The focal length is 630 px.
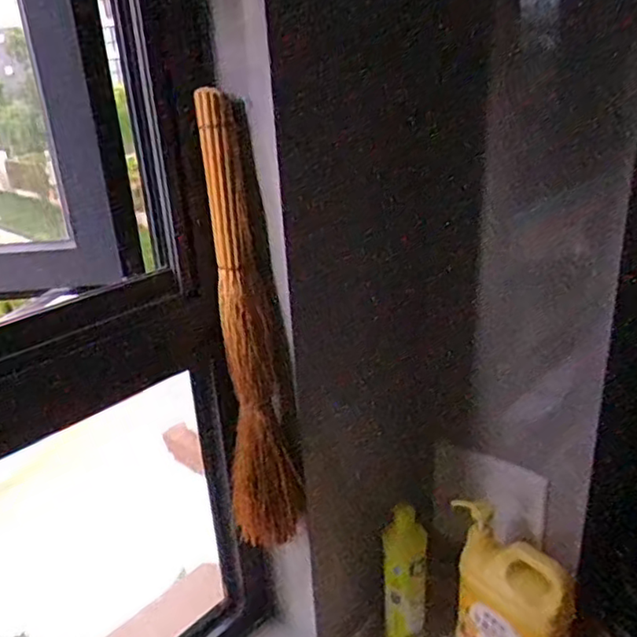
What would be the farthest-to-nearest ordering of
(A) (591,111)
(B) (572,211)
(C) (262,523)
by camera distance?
(C) (262,523), (B) (572,211), (A) (591,111)

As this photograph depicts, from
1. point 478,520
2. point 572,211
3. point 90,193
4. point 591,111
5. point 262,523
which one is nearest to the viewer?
point 591,111

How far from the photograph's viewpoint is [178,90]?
60.2cm

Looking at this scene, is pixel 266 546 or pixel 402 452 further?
pixel 402 452

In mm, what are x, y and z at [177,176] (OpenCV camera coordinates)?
(-140, -141, 623)

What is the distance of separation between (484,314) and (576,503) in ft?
0.922

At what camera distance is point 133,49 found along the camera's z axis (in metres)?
0.583

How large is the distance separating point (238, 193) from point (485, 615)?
619 millimetres

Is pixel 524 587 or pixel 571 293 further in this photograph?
pixel 524 587

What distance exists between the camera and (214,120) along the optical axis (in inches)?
23.52

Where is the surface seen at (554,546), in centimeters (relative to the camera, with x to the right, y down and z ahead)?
(32.8, 31.6, 87.1)

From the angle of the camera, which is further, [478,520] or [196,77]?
[478,520]

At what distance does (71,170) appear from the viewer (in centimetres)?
62.9

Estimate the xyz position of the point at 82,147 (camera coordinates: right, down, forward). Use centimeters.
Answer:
(-23.3, -16.9, 62.1)

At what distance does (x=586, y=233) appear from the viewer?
0.573 meters

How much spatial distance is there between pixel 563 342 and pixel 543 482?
0.232 m

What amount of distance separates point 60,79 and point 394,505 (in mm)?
651

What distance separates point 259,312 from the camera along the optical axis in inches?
26.05

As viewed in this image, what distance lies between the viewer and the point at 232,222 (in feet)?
2.049

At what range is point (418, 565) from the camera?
33.13 inches

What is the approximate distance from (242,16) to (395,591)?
73.3 centimetres

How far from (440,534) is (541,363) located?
26.5 centimetres

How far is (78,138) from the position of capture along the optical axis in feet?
2.026
